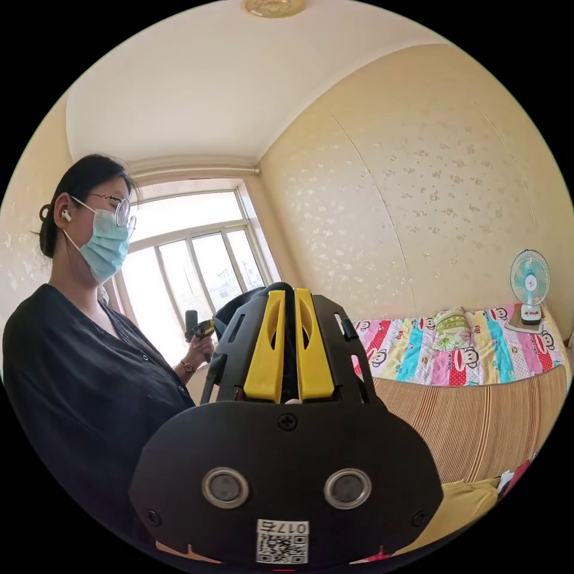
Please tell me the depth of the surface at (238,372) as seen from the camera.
The surface at (238,372) sits about 6.5 centimetres away.
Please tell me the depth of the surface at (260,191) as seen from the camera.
The surface at (260,191) sits about 235.3 centimetres away.
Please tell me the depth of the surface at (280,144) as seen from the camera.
The surface at (280,144) sits about 186.4 centimetres away.
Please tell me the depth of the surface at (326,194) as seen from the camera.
The surface at (326,194) sits about 173.0 centimetres away.
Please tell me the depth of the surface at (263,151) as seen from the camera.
The surface at (263,151) sits about 211.6 centimetres away.
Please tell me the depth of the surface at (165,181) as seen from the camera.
The surface at (165,181) sits about 148.9 centimetres away.
